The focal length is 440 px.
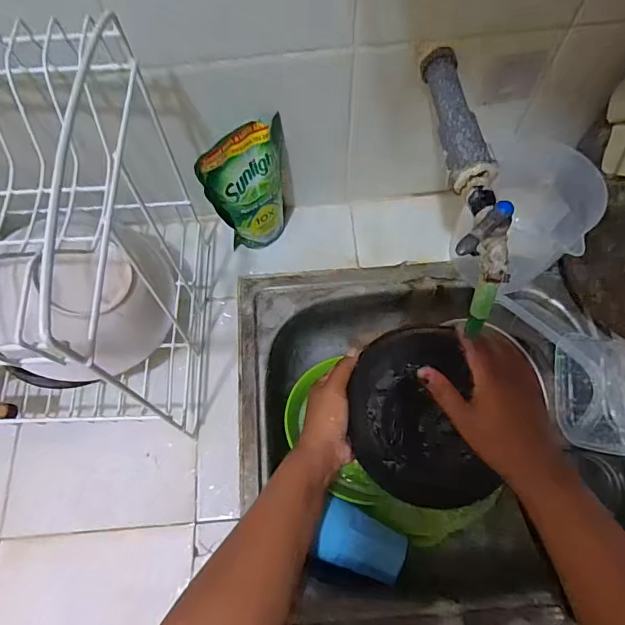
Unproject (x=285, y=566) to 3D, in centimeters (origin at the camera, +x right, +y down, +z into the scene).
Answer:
(-2.2, 20.8, 36.1)

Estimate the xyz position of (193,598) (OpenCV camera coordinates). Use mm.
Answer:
(-90, 217, 334)

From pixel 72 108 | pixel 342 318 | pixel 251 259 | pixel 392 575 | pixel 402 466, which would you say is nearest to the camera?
pixel 72 108

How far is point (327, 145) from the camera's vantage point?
1.859 ft

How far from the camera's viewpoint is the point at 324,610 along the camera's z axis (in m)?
0.418

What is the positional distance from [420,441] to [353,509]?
126 mm

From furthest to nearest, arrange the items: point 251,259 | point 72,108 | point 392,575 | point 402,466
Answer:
point 251,259
point 392,575
point 402,466
point 72,108

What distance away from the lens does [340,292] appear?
1.807 feet

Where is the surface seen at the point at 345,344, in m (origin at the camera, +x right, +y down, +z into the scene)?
(0.047, 0.045, 0.622)

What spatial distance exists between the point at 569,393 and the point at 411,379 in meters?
0.165

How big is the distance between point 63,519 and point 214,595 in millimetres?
243

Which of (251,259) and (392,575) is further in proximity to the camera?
(251,259)

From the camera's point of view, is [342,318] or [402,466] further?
[342,318]

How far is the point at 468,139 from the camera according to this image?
35.8 centimetres

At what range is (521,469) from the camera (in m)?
0.341

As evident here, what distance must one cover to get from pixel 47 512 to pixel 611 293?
2.080ft

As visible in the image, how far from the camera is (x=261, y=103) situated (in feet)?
1.675

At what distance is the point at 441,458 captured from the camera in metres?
0.411

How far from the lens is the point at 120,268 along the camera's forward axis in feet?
1.327

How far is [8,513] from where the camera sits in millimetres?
461

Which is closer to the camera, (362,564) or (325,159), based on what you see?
(362,564)

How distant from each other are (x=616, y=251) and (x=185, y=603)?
1.621ft

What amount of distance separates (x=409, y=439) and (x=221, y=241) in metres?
0.333
